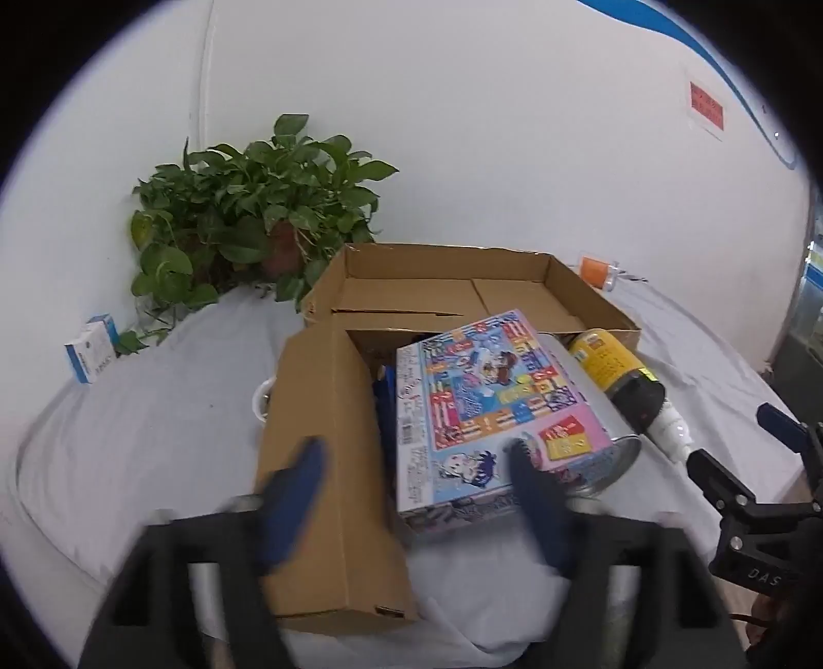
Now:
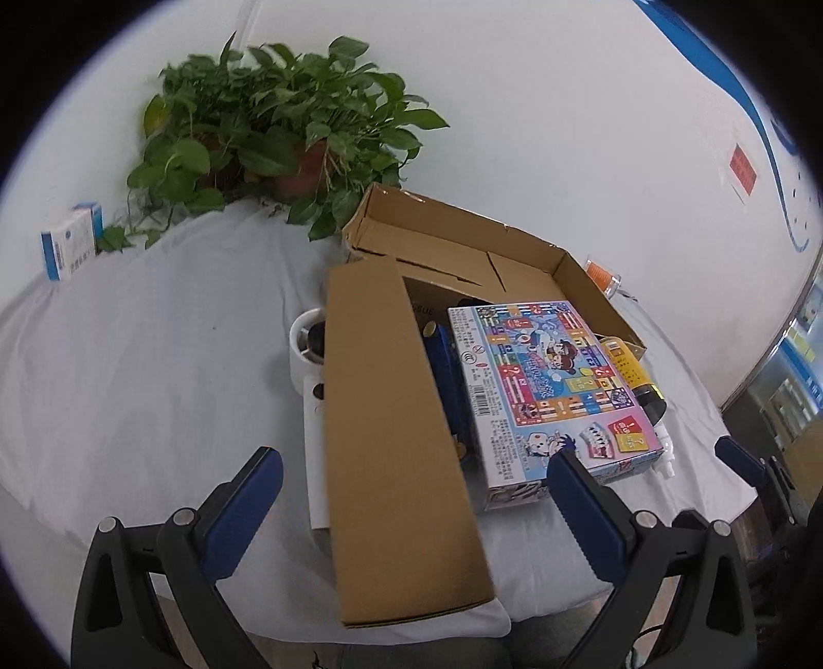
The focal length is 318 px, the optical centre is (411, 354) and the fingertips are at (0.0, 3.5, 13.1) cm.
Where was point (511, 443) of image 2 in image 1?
[426, 468]
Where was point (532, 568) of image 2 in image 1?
[503, 591]
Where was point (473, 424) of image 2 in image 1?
[396, 454]
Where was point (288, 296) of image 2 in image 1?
[269, 368]
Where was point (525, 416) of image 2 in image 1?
[446, 439]
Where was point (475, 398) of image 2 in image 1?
[401, 429]
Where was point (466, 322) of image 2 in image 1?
[410, 359]
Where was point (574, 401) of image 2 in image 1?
[503, 413]
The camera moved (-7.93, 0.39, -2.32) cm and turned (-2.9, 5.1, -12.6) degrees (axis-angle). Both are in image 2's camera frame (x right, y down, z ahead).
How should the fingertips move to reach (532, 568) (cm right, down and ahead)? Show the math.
Same point in image 1: (503, 591)
Lens distortion: too large to triangulate
Estimated depth: about 19.0 cm
Right of the camera: about 9.3 cm
Down from the camera: about 16.4 cm
From the fingertips = (right, down, depth) - fingertips = (9.3, 16.4, 19.0) - (0.0, 3.5, 13.1) = (9.3, 12.9, 5.9) cm
If I closed now, would that point be between the fingertips? no
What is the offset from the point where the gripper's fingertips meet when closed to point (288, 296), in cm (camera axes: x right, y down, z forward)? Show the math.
Same point in image 1: (269, 368)
Lens distortion: too large to triangulate
Estimated depth: about 33.9 cm
Right of the camera: about -14.0 cm
Down from the camera: about -6.5 cm
From the fingertips = (right, down, depth) - fingertips = (-14.0, -6.5, 33.9) - (0.0, 3.5, 13.1) = (-14.0, -10.0, 20.8) cm
If I closed now, would that point be between the fingertips? no
